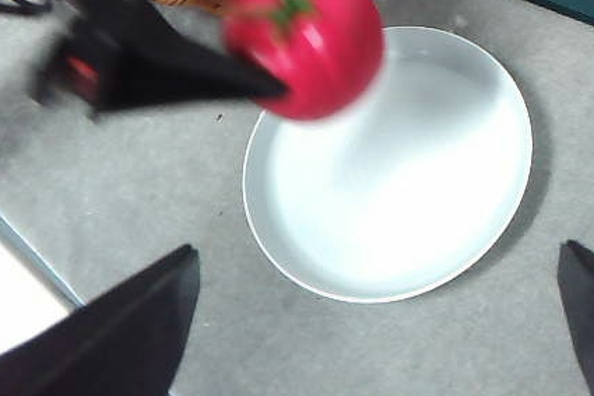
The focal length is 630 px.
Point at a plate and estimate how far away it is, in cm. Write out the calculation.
Position in the image: (396, 184)
Opposite edges: (267, 257), (517, 88)
Apparent size = √((517 - 267)² + (257 - 88)²) = 302 px
Actual size ≈ 18.2 cm
Depth = focal length × actual size / apparent size = 630 × 18.2 / 302 = 38.0 cm
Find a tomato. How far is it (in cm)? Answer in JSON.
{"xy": [312, 44], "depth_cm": 26.0}
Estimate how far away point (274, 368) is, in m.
0.362
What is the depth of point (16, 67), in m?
0.558
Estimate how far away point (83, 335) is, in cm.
8.7
